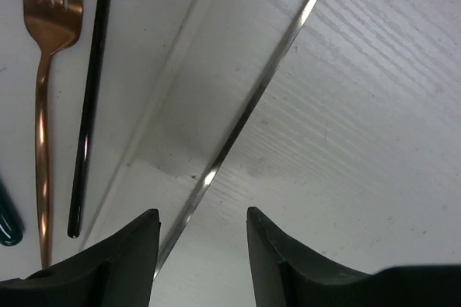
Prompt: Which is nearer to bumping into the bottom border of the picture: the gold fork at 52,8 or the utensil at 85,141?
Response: the utensil

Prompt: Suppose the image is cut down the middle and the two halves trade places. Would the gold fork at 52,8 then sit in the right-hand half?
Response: yes

